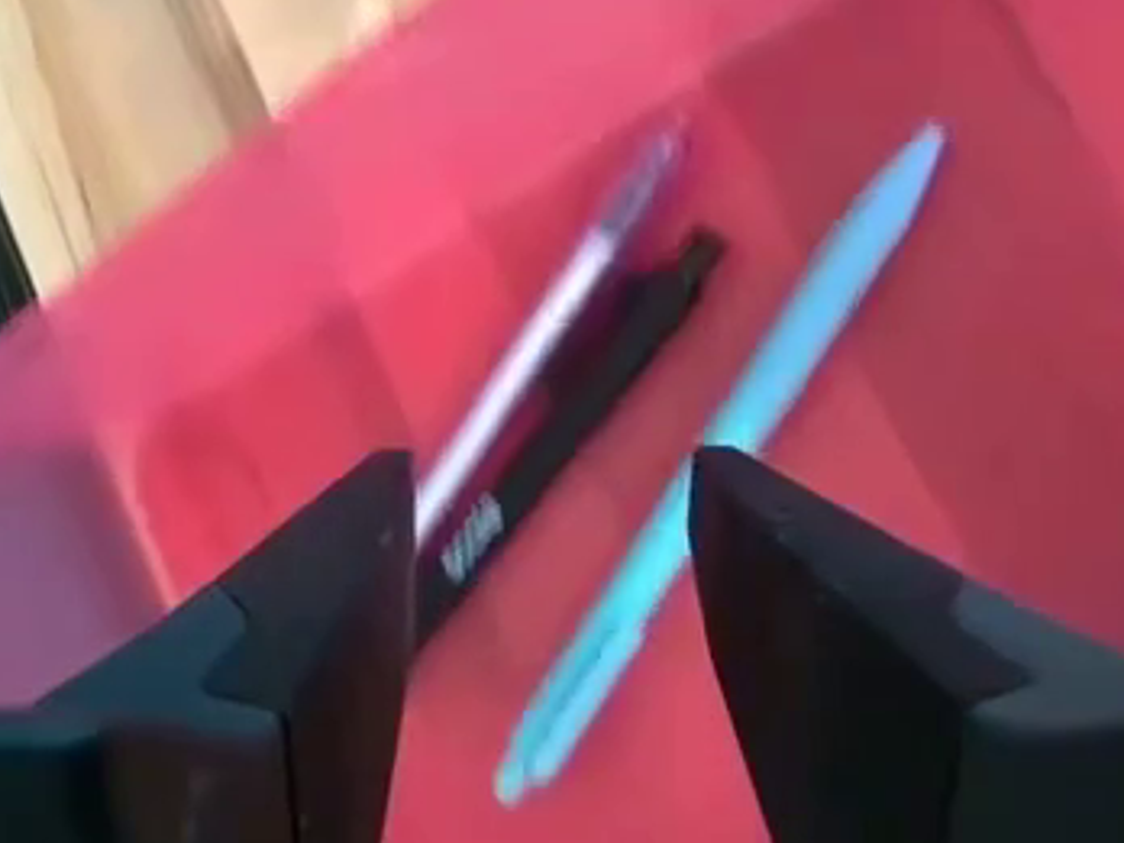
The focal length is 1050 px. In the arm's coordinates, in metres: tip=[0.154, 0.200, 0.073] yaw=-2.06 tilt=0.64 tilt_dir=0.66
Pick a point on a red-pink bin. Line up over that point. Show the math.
Red-pink bin: at (1093, 214)
Going straight down, the gripper lands at: (793, 386)
Gap right in the picture ~ 0.040 m
Gap up in the picture ~ 0.028 m
Picture right, in the arm's axes = (cos(yaw), sin(yaw)) = (cos(-2.06), sin(-2.06)) = (-0.470, -0.883)
Picture up, in the arm's axes = (-sin(yaw), cos(yaw)) = (0.883, -0.470)
Move = gap right * picture right + gap up * picture up = 0.040 * (-0.470, -0.883) + 0.028 * (0.883, -0.470) = (0.006, -0.048) m
Goal = tip + move = (0.154, 0.200) + (0.006, -0.048) = (0.160, 0.152) m
Length of the move = sqrt(0.006**2 + (-0.048)**2) = 0.048 m
Already lined up (within 0.02 m)? 0.048 >= 0.02, so no
